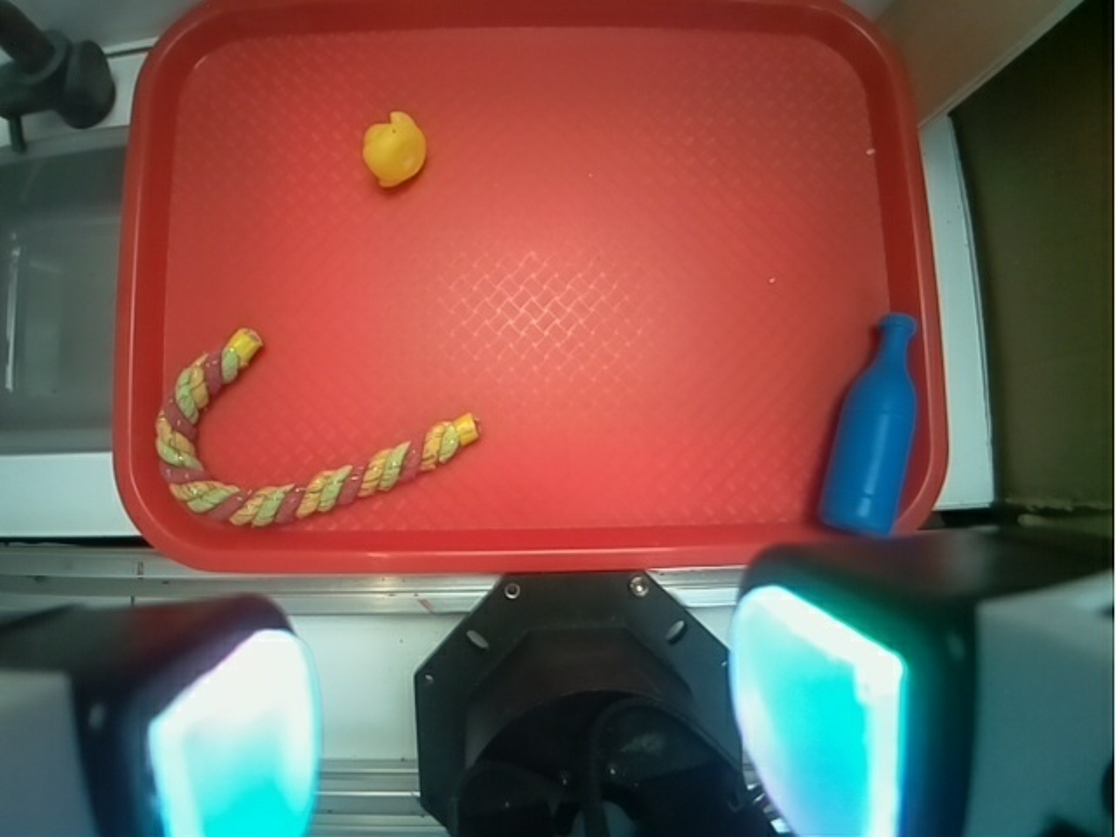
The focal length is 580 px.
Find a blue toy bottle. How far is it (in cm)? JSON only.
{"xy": [872, 428], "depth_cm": 27.0}
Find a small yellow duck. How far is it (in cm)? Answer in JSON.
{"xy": [396, 152], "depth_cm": 27.5}
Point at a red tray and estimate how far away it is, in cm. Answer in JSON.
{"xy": [698, 525], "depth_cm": 28.6}
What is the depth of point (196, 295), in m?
0.28
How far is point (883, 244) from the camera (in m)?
0.30
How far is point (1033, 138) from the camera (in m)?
0.25
